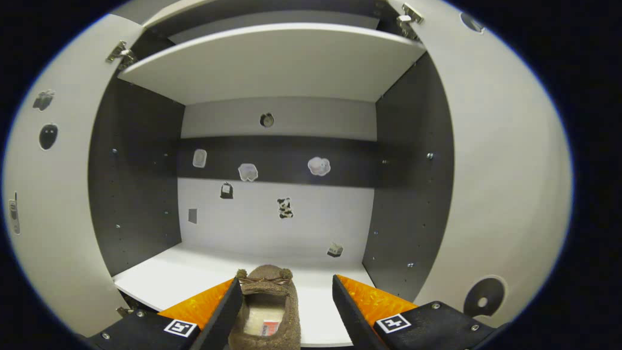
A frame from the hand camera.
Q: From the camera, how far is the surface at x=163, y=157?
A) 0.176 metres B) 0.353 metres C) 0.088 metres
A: B
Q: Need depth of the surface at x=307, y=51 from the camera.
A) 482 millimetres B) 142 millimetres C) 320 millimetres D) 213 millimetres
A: D
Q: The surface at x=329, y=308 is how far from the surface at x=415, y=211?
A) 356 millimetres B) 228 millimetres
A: B
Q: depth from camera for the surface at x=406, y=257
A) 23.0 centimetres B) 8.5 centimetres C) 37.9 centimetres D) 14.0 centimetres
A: A
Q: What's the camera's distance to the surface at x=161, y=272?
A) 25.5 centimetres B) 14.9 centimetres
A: A
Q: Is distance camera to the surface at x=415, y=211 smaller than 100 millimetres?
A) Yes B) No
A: B
